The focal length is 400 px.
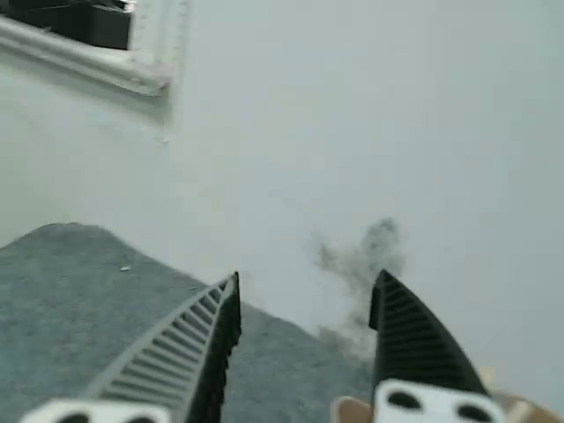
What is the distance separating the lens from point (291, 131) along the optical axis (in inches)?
17.39

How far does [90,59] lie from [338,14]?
0.28 m

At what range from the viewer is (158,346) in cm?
8.9

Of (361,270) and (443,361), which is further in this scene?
(361,270)

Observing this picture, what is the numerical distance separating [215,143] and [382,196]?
0.20m

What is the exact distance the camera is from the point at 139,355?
0.09m

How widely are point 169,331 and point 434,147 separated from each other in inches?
14.56

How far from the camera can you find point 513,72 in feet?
1.18

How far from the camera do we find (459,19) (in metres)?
0.36

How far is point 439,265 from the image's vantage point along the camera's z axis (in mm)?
441

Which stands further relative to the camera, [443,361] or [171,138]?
[171,138]

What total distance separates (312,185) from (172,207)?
19.0 cm

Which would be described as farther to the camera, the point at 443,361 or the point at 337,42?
the point at 337,42

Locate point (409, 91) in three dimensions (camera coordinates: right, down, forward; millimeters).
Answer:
(133, -114, 393)

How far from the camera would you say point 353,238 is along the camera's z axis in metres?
0.46

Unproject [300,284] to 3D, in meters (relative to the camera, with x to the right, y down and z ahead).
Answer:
(0.035, 0.096, 0.504)

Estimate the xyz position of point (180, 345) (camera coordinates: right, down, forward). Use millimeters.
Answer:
(-21, 31, 90)

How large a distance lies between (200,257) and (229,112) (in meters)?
0.20

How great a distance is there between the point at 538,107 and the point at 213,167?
0.34 m

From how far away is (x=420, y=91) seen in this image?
0.39 metres

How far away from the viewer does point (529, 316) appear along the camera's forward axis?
1.411 ft
